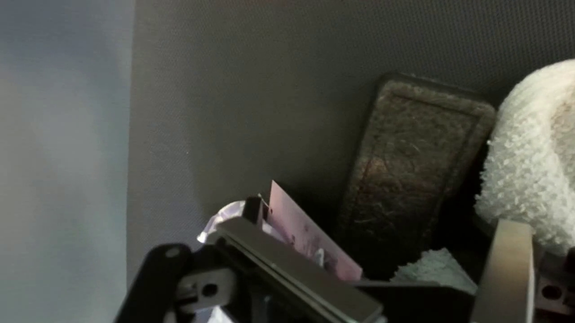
Could you tell me how far apart the spot at pixel (x=124, y=280) and the spot at pixel (x=60, y=50) really are? 0.183 m.
Is it the spot at pixel (x=194, y=227) or the spot at pixel (x=224, y=36) that's closer to the camera? The spot at pixel (x=224, y=36).
Could you tell me how far apart the spot at pixel (x=287, y=185) and the spot at pixel (x=224, y=36) really are? 0.099 m.
dist the spot at pixel (x=194, y=227) to the spot at pixel (x=338, y=132)? 0.127 m.
Which lies at the greater depth: the spot at pixel (x=338, y=132) or the spot at pixel (x=124, y=280)? The spot at pixel (x=124, y=280).
How far off is the spot at pixel (x=372, y=204) from whoever took this picture? 0.178 m.
